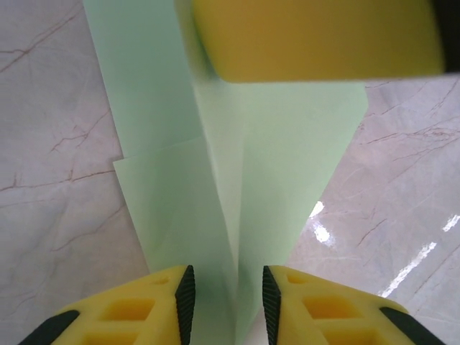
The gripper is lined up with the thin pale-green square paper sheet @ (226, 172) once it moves 1 millimetre to the left and 30 millimetres up.
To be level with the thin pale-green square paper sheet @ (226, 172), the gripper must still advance 19 millimetres.
